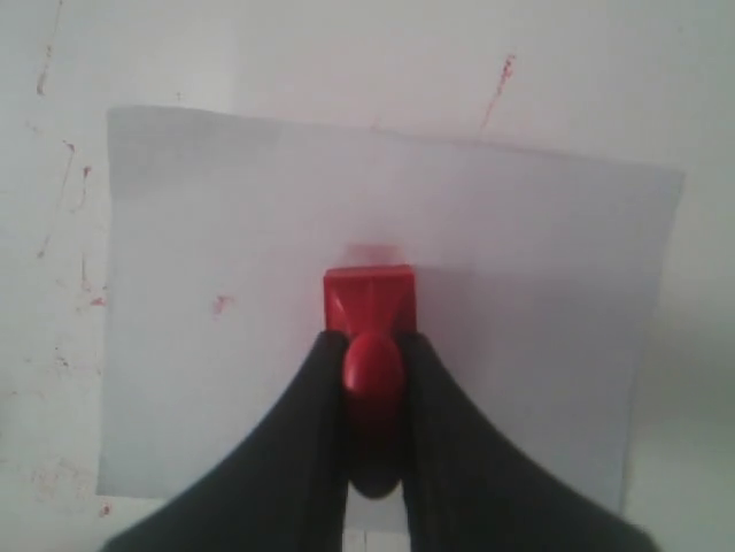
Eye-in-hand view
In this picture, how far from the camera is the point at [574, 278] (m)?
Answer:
0.148 m
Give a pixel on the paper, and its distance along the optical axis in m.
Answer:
[208, 289], 0.173 m
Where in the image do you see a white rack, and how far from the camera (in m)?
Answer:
White rack not visible
